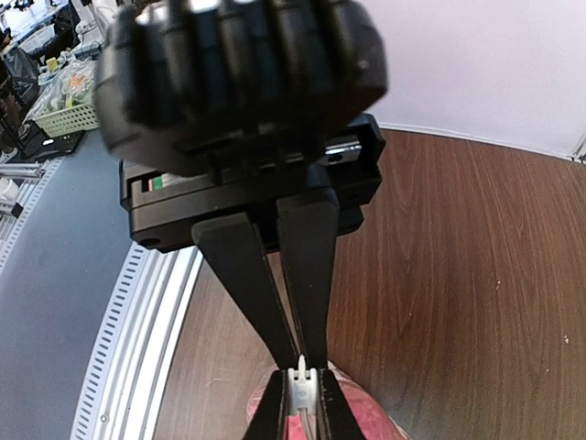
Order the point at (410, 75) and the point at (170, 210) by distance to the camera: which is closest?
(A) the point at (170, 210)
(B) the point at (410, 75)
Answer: (A) the point at (170, 210)
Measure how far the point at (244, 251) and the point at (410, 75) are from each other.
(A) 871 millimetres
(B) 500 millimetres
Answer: (B) 500 millimetres
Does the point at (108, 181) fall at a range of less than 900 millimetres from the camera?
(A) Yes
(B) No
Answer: (A) Yes
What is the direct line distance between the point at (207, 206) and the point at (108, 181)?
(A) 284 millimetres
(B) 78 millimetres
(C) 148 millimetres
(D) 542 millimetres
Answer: (D) 542 millimetres
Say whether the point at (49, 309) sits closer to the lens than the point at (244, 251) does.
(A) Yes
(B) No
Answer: (B) No
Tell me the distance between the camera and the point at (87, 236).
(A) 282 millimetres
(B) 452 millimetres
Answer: (B) 452 millimetres
